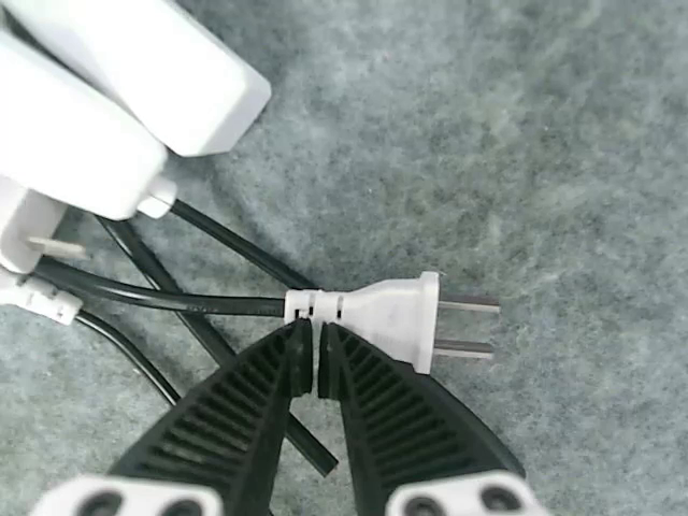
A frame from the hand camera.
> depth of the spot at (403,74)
11.9 centimeters
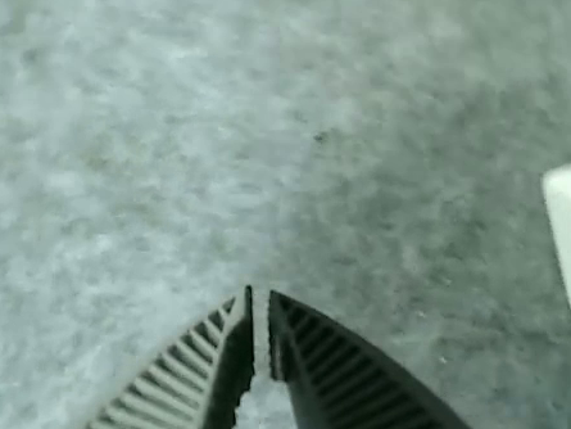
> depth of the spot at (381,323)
15.2 centimeters
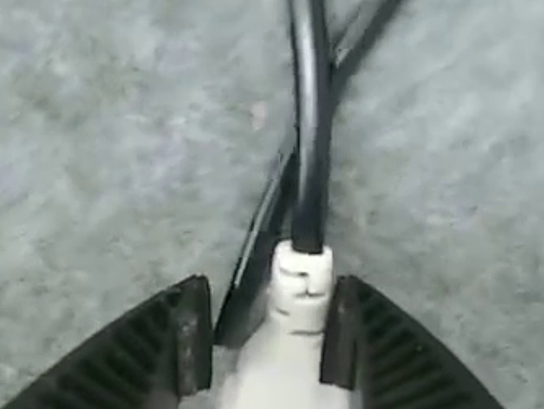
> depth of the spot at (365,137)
12.0 centimeters
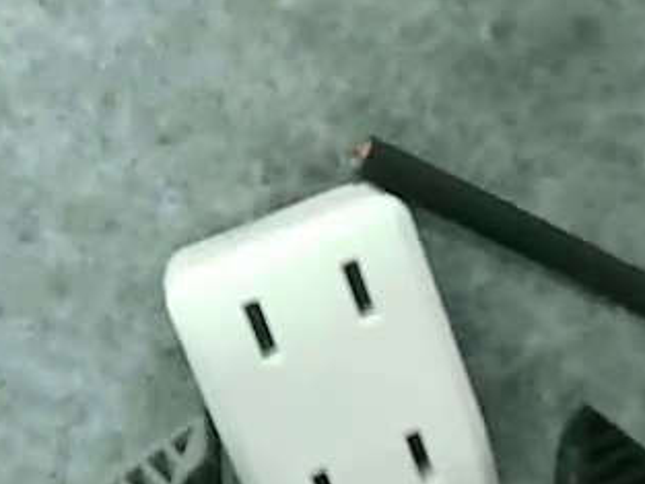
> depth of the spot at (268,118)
12.0 centimeters
